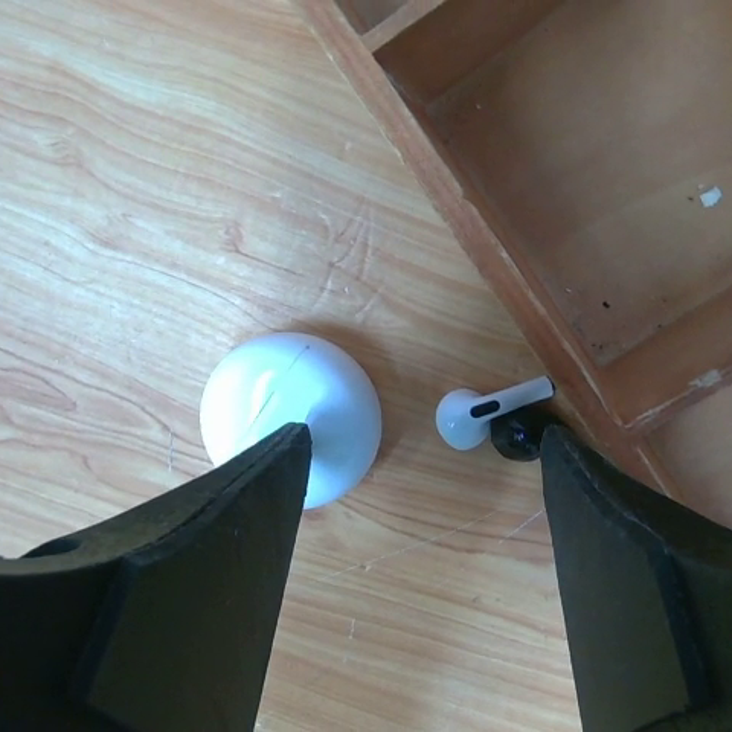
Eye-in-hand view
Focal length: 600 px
1. How far into the scene is the white earbud at (462, 418), counting from the camera?
Around 15.6 cm
2. Sideways distance, fingertips to the white earbud at (462, 418)?
1.0 cm right
